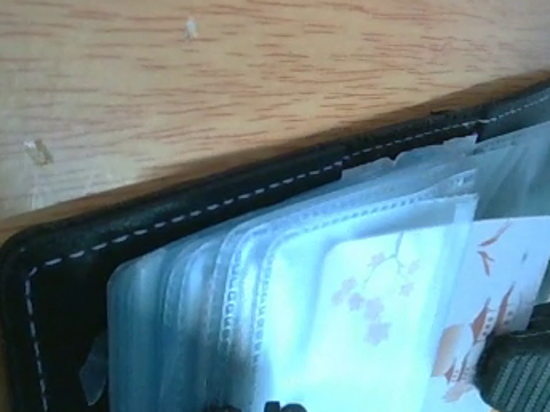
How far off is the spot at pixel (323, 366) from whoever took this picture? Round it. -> 0.11 m
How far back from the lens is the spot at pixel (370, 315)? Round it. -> 0.11 m
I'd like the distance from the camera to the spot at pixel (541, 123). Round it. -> 0.15 m
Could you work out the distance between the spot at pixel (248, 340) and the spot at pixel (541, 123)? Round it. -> 0.09 m
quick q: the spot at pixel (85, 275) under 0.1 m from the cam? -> yes
